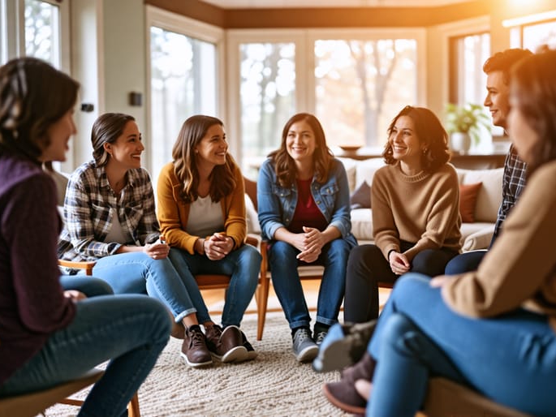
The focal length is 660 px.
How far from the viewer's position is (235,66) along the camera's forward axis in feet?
23.5

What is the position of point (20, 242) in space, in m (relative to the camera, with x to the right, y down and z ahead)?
(-0.56, 0.08, 1.44)

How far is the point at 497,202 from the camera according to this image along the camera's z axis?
15.2 ft

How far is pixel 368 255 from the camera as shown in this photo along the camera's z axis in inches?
111

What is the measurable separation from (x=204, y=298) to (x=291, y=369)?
6.22 feet

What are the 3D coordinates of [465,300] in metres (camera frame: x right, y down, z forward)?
(0.39, 0.19, 1.37)

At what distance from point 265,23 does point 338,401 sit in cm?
601

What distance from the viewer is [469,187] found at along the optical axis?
470 centimetres

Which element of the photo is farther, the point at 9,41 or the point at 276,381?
the point at 9,41

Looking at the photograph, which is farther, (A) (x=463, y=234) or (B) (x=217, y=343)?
(A) (x=463, y=234)

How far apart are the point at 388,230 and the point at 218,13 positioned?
4796mm

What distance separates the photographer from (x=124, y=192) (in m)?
2.97

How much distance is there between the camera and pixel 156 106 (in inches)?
247

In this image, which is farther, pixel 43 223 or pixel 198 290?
pixel 198 290

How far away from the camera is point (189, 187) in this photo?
3161 millimetres

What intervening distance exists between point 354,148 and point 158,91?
194cm

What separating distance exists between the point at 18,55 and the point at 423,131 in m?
3.02

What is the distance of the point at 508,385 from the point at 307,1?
621cm

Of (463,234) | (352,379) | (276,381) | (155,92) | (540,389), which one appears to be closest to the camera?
(540,389)

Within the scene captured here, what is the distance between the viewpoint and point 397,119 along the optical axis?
2.94 m

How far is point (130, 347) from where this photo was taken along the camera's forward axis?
1.75m

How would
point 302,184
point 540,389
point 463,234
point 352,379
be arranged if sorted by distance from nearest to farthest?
point 540,389, point 352,379, point 302,184, point 463,234

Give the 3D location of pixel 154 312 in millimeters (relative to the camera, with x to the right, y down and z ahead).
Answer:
(-333, 281, 1782)
